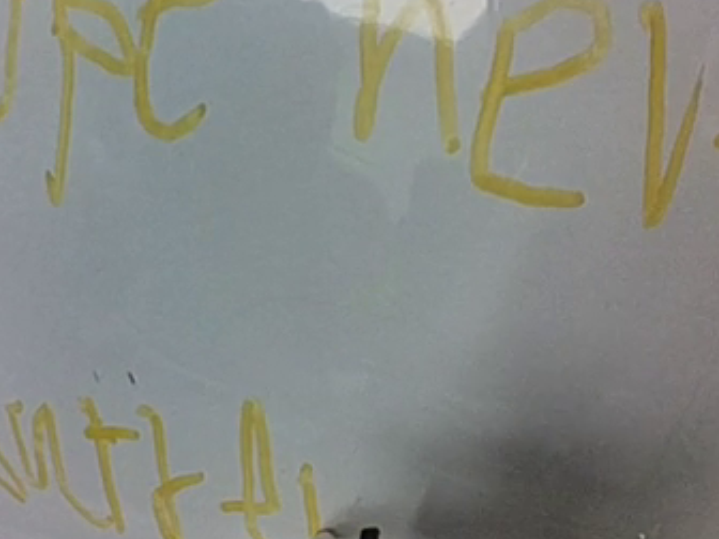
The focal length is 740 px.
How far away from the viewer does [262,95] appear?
117 millimetres

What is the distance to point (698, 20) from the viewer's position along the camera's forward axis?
0.10 m

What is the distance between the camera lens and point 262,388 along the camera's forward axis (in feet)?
0.45

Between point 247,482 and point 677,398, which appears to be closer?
point 677,398

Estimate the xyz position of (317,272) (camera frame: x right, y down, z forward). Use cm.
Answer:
(-0.7, 0.1, 12.6)

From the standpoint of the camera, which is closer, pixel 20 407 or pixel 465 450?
pixel 465 450

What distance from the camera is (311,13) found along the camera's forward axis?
0.362ft

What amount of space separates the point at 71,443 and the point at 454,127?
0.11 metres

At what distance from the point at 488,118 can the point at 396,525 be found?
81mm

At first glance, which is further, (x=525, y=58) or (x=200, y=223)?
(x=200, y=223)

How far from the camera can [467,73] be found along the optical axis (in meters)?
0.11

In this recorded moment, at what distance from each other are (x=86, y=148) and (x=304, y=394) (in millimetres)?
61

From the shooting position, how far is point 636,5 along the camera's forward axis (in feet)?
0.32

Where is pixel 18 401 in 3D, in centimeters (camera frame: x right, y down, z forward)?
(-7.9, 3.2, 15.8)

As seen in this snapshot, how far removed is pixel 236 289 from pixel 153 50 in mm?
45

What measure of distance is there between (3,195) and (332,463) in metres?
0.09

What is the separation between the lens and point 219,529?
0.15 m

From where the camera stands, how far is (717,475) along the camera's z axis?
0.12m

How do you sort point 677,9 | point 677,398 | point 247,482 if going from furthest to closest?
1. point 247,482
2. point 677,398
3. point 677,9

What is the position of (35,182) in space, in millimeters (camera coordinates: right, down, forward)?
(-64, -16, 135)

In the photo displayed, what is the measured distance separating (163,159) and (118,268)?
25mm

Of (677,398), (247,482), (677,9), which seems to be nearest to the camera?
(677,9)

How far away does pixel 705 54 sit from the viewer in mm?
98
